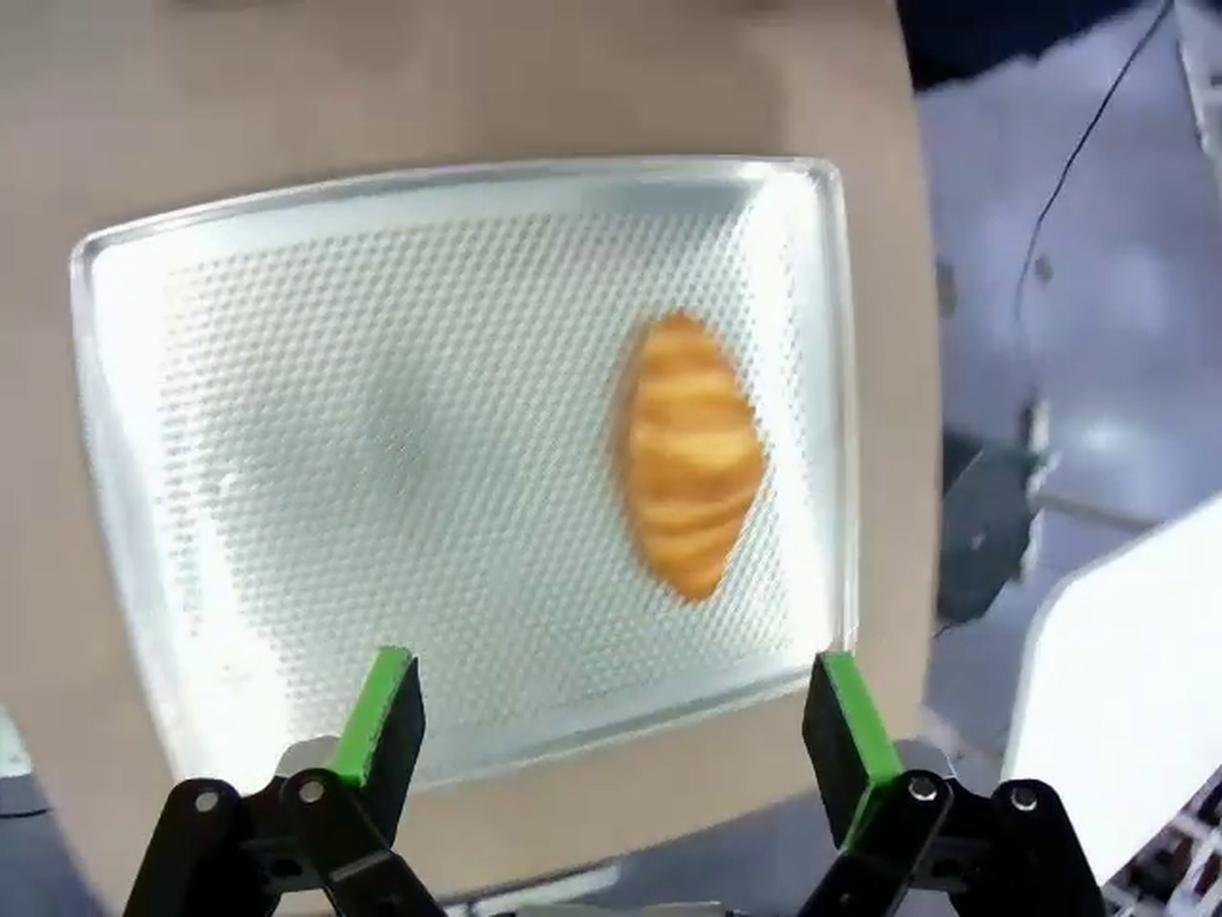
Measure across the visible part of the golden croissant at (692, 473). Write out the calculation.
Real size ≈ 14.4 cm
Endpoints: (671, 314), (709, 596)
Apparent size = √((709 − 671)² + (596 − 314)²) = 285 px
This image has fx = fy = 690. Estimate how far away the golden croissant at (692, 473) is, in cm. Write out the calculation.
Depth = focal length × real size ÷ apparent size = 690 × 14.4 ÷ 285 = 34.9 cm
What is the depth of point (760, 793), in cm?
43.0
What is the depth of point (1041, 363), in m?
1.646
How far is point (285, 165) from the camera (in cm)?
28.1
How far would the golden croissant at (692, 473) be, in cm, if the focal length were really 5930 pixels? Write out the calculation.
Depth = focal length × real size ÷ apparent size = 5930 × 14.4 ÷ 285 = 299.6 cm
